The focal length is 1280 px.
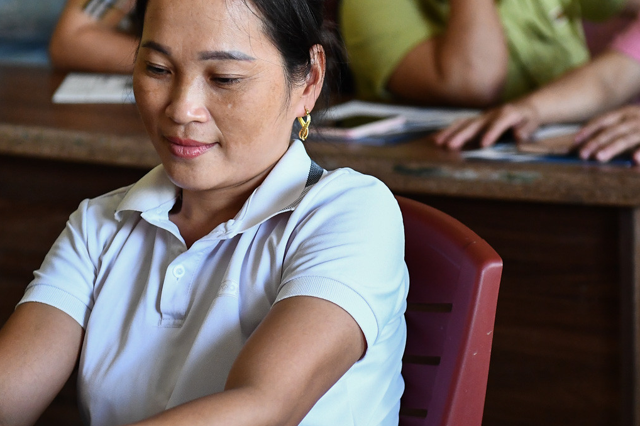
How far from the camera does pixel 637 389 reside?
1.76 meters

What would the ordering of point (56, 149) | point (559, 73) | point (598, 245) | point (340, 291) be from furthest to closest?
point (559, 73)
point (56, 149)
point (598, 245)
point (340, 291)

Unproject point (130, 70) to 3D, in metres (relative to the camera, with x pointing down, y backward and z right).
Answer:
(-0.30, -2.66, -0.39)

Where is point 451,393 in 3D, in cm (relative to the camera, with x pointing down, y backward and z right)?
(17, -124, 13)

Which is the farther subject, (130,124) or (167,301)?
(130,124)

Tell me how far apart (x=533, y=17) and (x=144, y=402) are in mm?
1483

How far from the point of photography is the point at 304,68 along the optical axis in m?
1.31

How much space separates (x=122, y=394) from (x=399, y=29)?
132 centimetres

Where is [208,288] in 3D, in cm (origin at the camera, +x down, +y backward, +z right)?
(7, -126, -11)

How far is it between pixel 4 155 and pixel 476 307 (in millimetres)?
1257

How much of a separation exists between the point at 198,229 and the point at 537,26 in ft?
4.41

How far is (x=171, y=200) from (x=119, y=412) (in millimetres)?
225

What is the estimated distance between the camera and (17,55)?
11.3 ft

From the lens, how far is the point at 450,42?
2311mm

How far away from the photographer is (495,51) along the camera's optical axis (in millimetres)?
2313

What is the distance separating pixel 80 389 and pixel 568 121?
1113 millimetres

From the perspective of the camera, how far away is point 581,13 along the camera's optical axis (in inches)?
105

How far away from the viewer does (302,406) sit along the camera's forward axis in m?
1.12

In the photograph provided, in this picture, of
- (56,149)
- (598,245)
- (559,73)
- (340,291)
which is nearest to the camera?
(340,291)

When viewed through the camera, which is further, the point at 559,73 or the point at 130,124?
the point at 559,73

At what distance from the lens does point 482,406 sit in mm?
1269

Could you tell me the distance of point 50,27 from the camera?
11.2 feet
